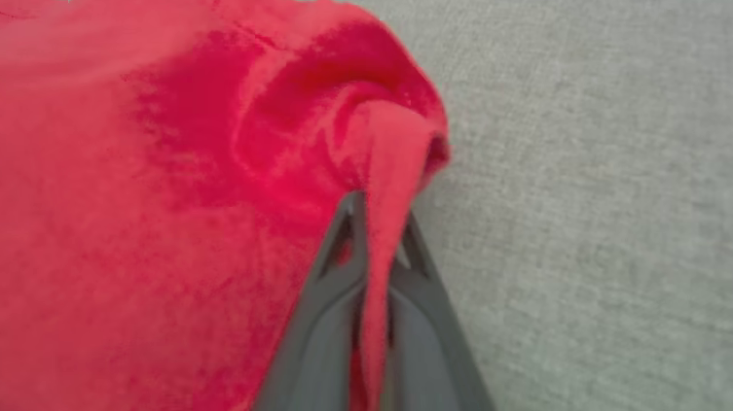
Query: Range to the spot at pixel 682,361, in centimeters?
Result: 8.6 centimeters
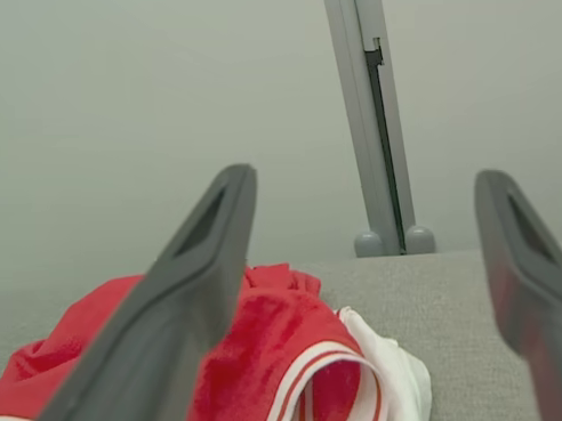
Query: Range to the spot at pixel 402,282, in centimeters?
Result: 41.9 centimeters
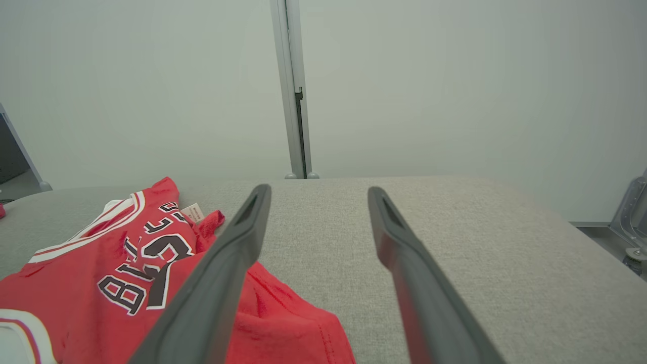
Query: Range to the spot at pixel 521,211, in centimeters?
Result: 34.4 centimeters
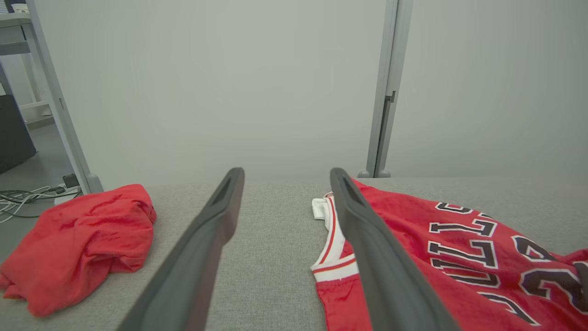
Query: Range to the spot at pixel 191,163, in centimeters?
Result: 75.5 centimeters
